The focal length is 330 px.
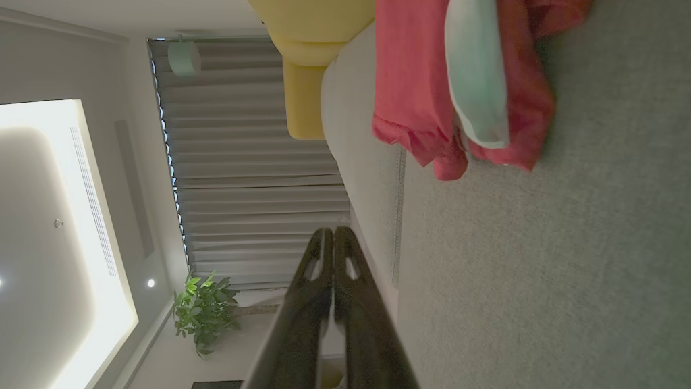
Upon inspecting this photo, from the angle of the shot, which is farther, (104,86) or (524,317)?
(104,86)

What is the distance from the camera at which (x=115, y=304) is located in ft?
9.247

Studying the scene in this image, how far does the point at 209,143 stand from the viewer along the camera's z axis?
3569 mm

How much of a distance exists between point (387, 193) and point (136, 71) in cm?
356.3

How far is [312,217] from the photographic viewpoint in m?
3.931

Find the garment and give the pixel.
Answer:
(438,56)

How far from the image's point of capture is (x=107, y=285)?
2.729 meters

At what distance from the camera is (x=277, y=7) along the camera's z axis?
85.5 centimetres

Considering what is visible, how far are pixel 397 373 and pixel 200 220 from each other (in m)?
4.135

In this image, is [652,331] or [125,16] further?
[125,16]

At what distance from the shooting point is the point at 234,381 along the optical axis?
2693 millimetres

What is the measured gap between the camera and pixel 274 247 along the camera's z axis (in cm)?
399.6

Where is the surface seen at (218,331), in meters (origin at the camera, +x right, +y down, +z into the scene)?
(-1.278, 1.377, 3.216)

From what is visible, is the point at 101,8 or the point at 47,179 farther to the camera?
the point at 47,179

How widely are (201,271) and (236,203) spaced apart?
1.022 meters

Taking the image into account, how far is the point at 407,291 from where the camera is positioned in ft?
1.179

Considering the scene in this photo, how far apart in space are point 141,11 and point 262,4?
1773 mm

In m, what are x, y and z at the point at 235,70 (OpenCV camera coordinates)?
(-1.124, -1.261, 3.395)
